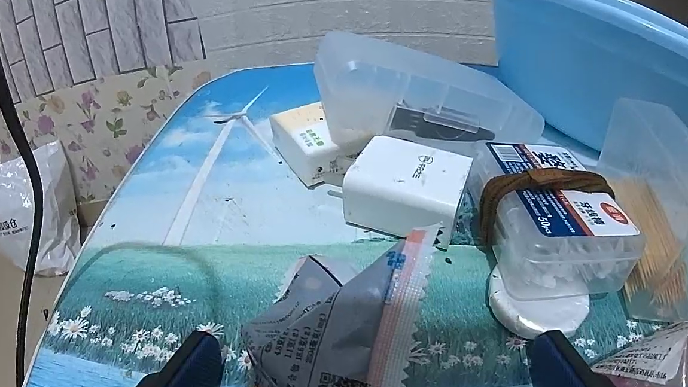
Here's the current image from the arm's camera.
The white disc is the target. Which way does the white adapter have to move in the image to reach it, right or left? right
In the photo, is the white disc further right or further left than the white charger? right
right or left: where does the white charger have to go to get to the basin near column 600, row 51? right
Seen from the wrist camera, is moving the crumpled grey sachet toward the white disc a move to the right or to the left? right
Considering only width, is the white charger narrow enough to pass between fingers opened to 2.7cm? No.
Moving the crumpled grey sachet so it sits at the white charger: farther from the camera, or closer to the camera? farther
